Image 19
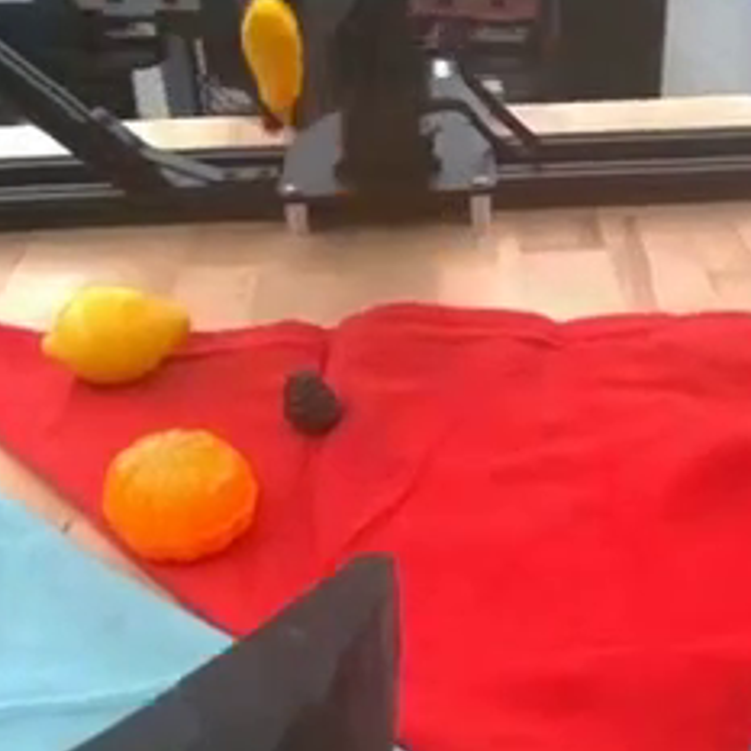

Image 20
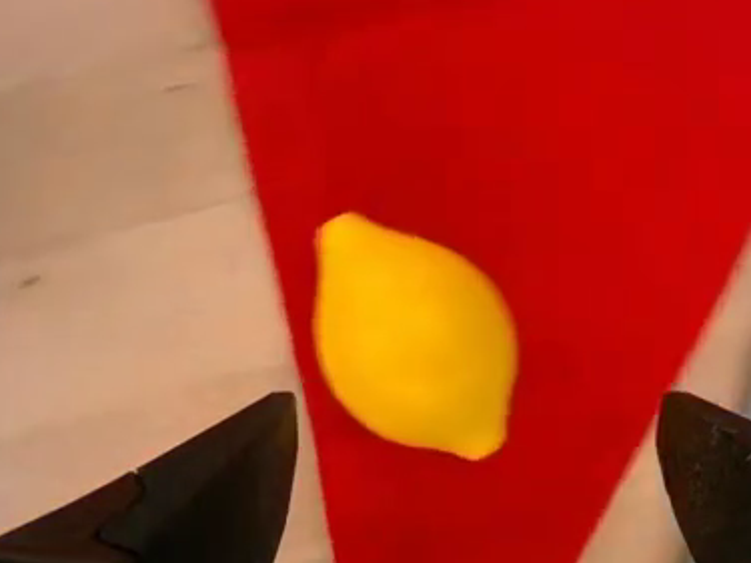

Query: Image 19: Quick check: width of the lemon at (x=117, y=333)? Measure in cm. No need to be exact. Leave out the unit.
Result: 5
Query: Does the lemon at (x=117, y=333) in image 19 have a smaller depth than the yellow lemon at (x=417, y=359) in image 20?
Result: No
